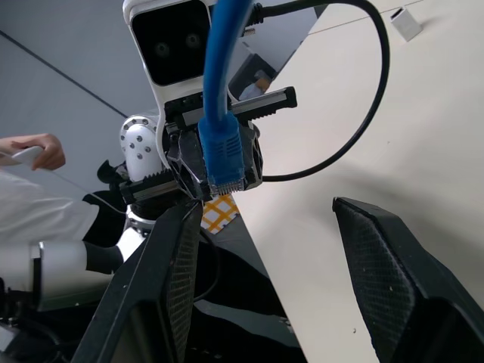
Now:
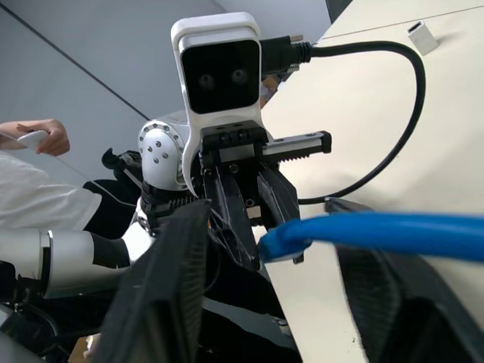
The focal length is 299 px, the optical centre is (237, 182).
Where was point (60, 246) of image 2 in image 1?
[51, 256]
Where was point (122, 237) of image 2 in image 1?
[117, 244]
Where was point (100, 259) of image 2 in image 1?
[94, 266]
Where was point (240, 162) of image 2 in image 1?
hidden
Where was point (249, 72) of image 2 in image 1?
moved
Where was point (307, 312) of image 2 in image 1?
[307, 306]
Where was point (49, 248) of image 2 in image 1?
[40, 259]
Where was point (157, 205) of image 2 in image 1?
[148, 208]
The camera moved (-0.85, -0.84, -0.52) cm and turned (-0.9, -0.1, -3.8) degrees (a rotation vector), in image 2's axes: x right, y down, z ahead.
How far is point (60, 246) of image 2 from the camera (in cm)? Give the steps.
Match in image 1: (51, 256)
Lens distortion: small
With the camera's turn undone = (51, 256) rotated by (0.9, 0.1, 3.8) degrees = (48, 239)
Disparity in x = 48 - 60 = -12 px
Pixels from centre = 48 - 237 = -189 px
Depth = (focal length * move right - pixels from centre * move ahead) / disparity = (299 * (-0.85) - (-189) * (-0.52)) / (-12) = (-254.15 - 98.28) / (-12) = -352.43 / (-12) = 29.4 cm
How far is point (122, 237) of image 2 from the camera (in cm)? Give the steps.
Match in image 1: (117, 244)
Lens distortion: small
With the camera's turn undone = (117, 244) rotated by (0.9, 0.1, 3.8) degrees = (114, 231)
Disparity in x = 114 - 122 = -8 px, too small to triangulate
Depth by eye ~ 36.5 cm
